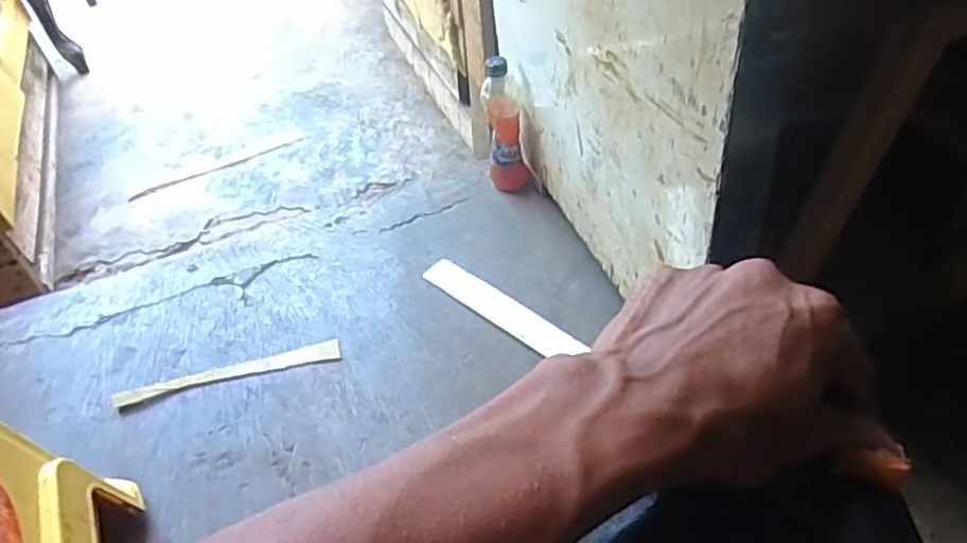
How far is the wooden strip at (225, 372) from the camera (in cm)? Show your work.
Edges: (111, 401), (339, 348)
Physical size ≈ 32.3 cm
Apparent size = √((339 - 111)² + (401 - 348)²) = 234 px
Focal length ≈ 670 px
Depth = focal length × physical size / apparent size = 670 × 32.3 / 234 = 92.5 cm
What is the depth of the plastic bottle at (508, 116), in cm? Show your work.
Edges: (496, 55), (512, 193)
Physical size ≈ 22.4 cm
Apparent size = √((512 - 496)² + (193 - 55)²) = 139 px
Depth = focal length × physical size / apparent size = 670 × 22.4 / 139 = 108.0 cm
